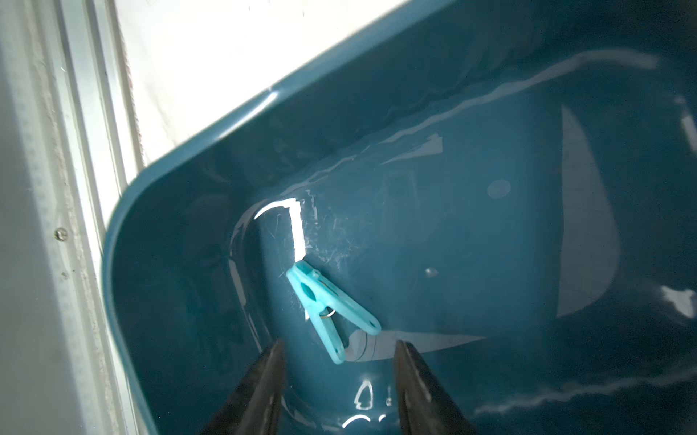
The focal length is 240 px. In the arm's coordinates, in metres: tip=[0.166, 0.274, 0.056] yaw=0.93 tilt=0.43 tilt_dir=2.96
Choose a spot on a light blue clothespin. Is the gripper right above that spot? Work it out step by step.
Light blue clothespin: at (318, 293)
Spot straight below the gripper: (355, 313)
Error right in the image ≈ -0.020 m
Error up in the image ≈ 0.010 m
Image right, in the arm's axes = (cos(yaw), sin(yaw)) = (cos(0.93), sin(0.93)) = (0.598, 0.802)
Image up, in the arm's axes = (-sin(yaw), cos(yaw)) = (-0.802, 0.598)
Move = error right × image right + error up × image up = -0.020 × (0.598, 0.802) + 0.010 × (-0.802, 0.598) = (-0.020, -0.010) m
New position = tip + move = (0.166, 0.274) + (-0.020, -0.010) = (0.146, 0.264) m
Distance to move = √((-0.020)² + (-0.010)²) = 0.022 m
Lined up (within 0.02 m)? 0.022 ≥ 0.02, so no
